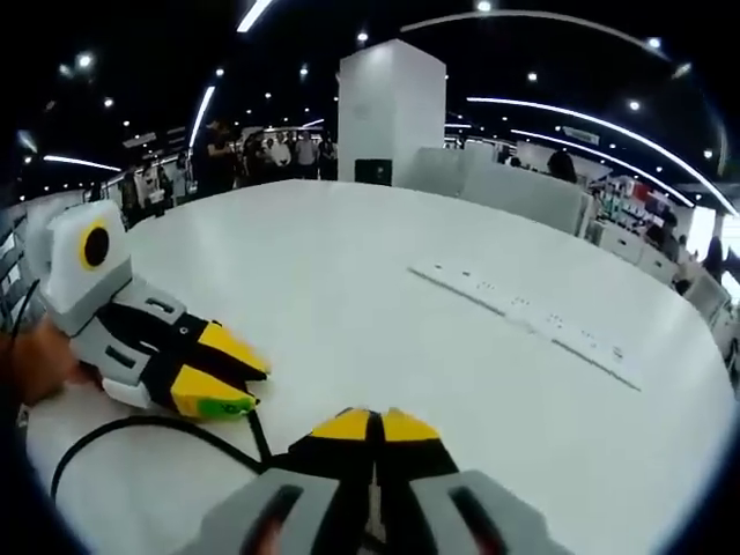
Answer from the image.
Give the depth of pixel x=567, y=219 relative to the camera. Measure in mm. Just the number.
595

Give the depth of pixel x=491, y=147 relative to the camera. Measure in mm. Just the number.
1708

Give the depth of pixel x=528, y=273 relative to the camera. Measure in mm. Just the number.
293

